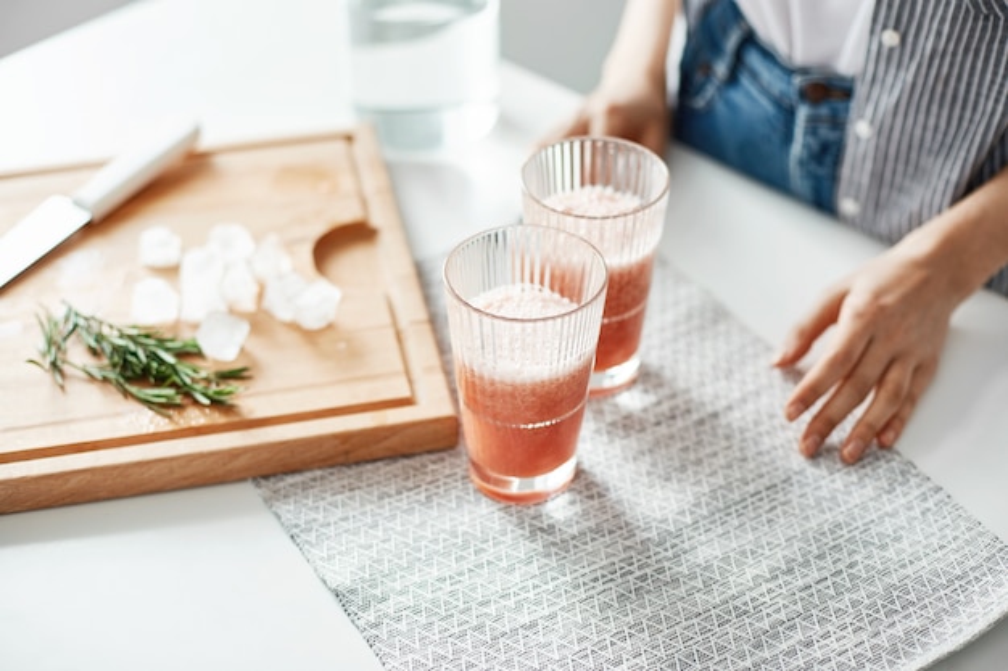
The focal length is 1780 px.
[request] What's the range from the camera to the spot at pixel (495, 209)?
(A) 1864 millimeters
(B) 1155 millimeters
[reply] (B) 1155 millimeters
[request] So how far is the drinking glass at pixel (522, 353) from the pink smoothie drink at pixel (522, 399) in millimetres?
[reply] 31 millimeters
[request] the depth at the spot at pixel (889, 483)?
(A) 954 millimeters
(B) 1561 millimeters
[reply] (A) 954 millimeters
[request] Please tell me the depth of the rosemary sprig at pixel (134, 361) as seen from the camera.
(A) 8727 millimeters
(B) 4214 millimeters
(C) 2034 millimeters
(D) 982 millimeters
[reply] (D) 982 millimeters
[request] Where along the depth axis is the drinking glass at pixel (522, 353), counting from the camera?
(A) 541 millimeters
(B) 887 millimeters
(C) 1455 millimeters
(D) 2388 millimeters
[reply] (B) 887 millimeters
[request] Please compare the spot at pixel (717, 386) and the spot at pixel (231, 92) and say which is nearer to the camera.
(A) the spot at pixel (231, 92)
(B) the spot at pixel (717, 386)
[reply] (B) the spot at pixel (717, 386)
